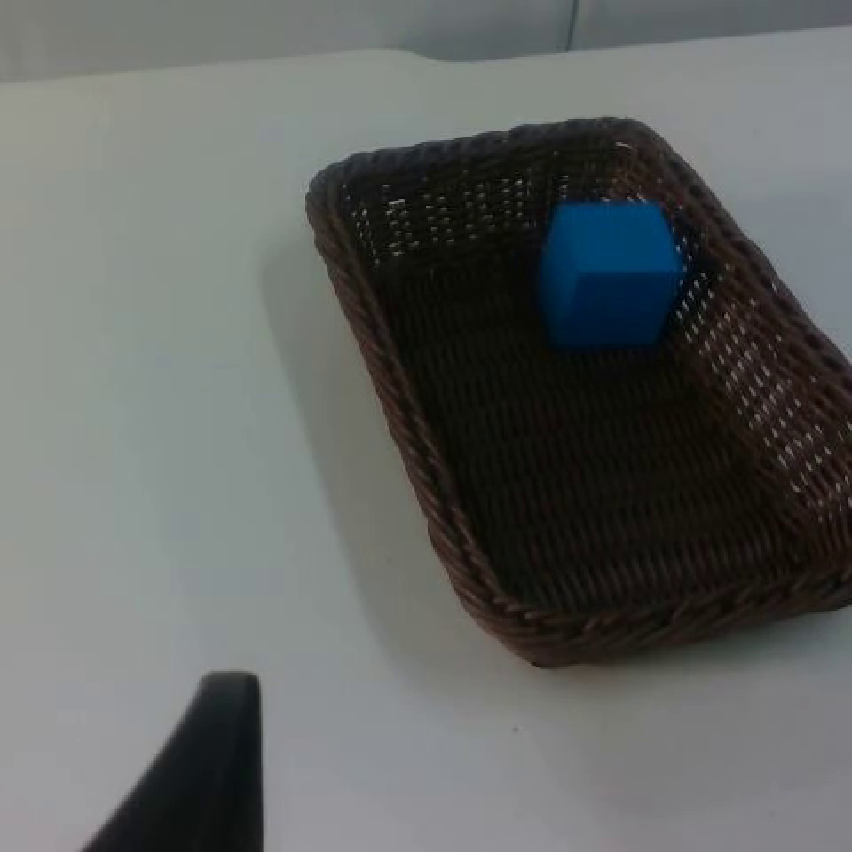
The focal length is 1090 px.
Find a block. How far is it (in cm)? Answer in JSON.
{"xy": [607, 276], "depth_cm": 49.9}
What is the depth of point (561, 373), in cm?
53.2
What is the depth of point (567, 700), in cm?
43.1
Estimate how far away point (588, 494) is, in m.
0.485
